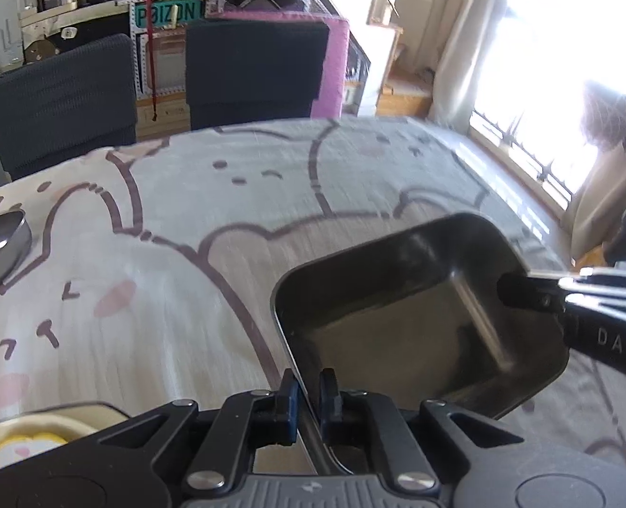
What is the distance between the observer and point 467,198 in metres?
0.50

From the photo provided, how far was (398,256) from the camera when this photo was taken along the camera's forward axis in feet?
0.63

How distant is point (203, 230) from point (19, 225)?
0.701 ft

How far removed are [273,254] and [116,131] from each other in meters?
0.70

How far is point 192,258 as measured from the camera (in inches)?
13.50

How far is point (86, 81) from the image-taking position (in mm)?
634

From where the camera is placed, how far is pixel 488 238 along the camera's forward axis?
0.18m

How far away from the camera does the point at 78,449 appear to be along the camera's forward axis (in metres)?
0.06

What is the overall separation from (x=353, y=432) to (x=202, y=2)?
1982mm

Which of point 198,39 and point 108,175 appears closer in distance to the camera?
point 108,175

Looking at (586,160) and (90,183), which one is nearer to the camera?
(90,183)

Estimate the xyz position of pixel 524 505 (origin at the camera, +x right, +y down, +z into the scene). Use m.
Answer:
(0.038, 0.043, 0.043)

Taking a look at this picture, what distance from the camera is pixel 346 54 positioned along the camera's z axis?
1769 mm

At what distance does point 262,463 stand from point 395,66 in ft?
10.14

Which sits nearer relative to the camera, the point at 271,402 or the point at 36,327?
the point at 271,402

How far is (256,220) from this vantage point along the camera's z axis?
0.39 metres

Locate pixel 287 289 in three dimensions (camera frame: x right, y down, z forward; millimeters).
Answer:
(-13, 18, 178)
